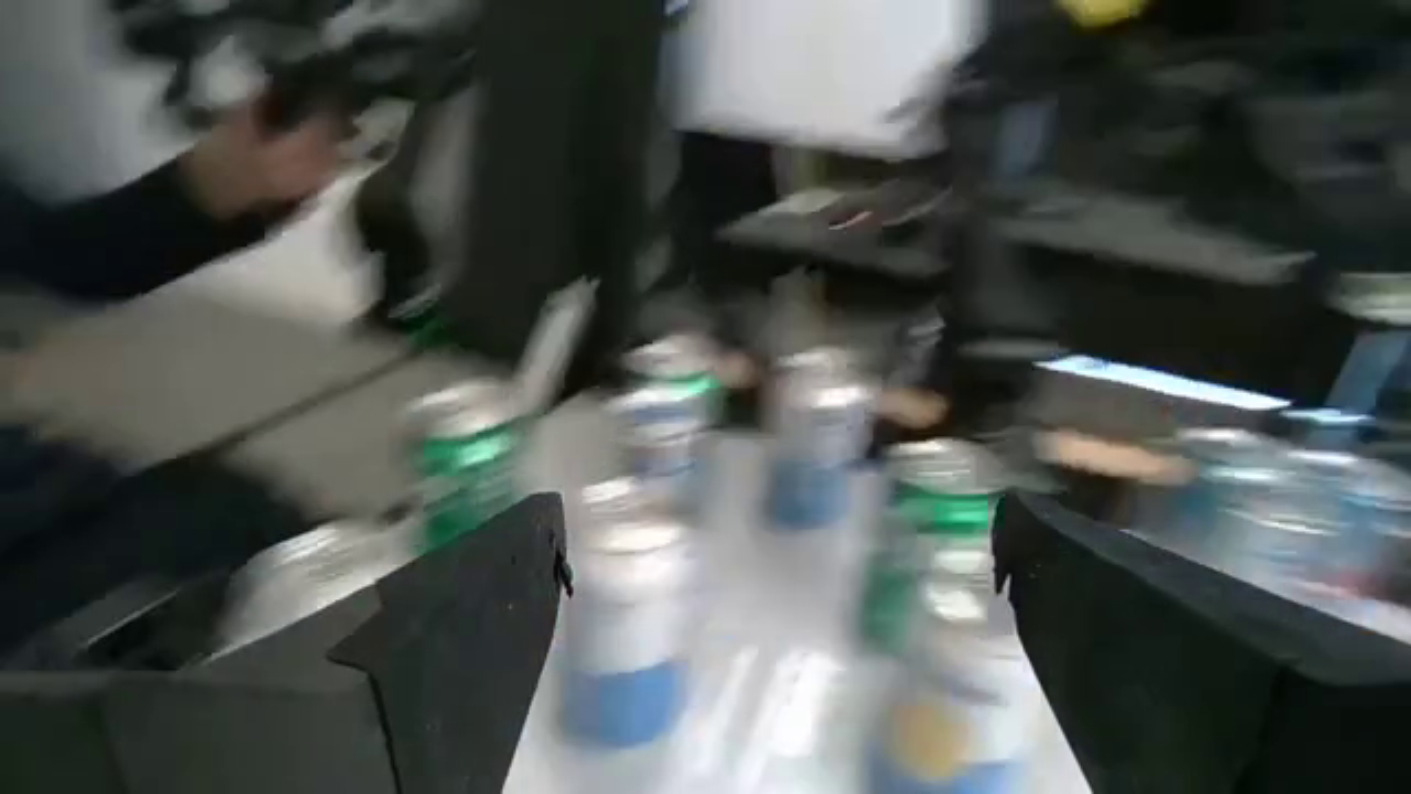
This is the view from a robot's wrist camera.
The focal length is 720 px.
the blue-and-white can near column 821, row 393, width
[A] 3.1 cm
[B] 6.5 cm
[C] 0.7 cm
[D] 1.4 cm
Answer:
B
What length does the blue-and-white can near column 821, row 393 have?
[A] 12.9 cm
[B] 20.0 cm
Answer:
A
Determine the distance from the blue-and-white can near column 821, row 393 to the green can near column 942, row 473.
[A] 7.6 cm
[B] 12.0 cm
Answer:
B
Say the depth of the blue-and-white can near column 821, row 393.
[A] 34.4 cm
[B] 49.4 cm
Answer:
B
